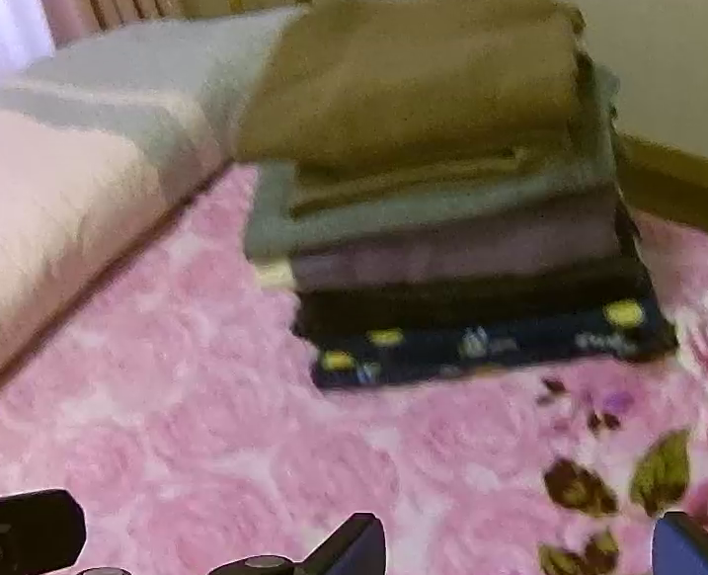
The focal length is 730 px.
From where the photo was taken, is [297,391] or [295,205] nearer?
[295,205]

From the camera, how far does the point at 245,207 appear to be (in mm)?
937

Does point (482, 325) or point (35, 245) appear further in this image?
point (35, 245)

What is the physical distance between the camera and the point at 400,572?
1.687 feet

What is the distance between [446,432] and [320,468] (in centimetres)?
11.1

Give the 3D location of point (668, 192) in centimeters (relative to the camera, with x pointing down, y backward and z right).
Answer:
(-23.5, -161.1, 73.2)

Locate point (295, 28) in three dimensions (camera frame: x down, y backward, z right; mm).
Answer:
(-229, -627, -59)

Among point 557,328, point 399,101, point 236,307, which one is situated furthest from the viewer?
point 236,307

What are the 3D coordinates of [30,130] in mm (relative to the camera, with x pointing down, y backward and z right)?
(-252, -1084, -528)

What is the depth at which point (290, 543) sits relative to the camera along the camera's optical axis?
1.834ft

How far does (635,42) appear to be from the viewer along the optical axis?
1535 mm

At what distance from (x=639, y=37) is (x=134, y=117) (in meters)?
1.139

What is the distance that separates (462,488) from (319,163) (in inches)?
10.69

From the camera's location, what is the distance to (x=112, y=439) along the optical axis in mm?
703

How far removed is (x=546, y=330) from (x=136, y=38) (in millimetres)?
1015

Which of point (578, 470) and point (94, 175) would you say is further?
point (94, 175)

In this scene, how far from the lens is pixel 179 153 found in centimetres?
94.3

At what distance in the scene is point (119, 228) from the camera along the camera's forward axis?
0.901m

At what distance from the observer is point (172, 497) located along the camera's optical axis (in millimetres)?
628

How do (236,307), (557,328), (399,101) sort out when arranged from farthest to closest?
(236,307) → (557,328) → (399,101)

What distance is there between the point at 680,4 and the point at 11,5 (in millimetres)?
1701

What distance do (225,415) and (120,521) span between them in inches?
5.59

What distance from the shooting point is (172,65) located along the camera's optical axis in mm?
1089
